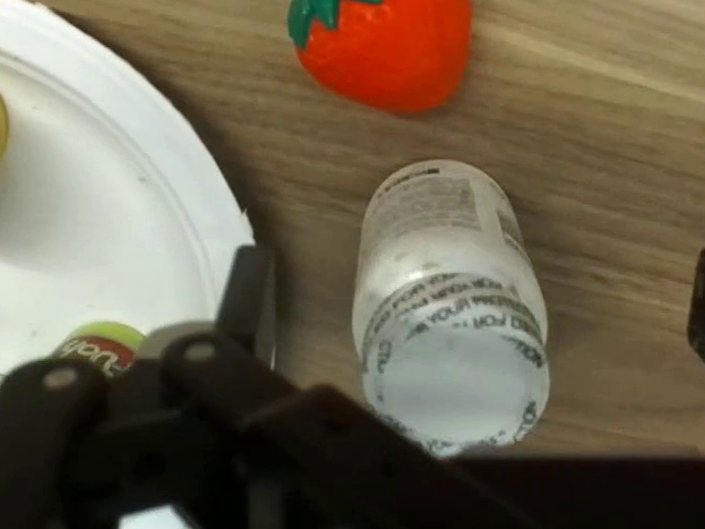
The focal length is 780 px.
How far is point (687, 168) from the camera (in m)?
0.230
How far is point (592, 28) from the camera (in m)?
0.219
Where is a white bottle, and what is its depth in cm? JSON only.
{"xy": [450, 315], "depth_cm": 16.1}
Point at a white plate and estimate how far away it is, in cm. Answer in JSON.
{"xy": [94, 235], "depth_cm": 25.3}
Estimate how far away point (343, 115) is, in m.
0.234
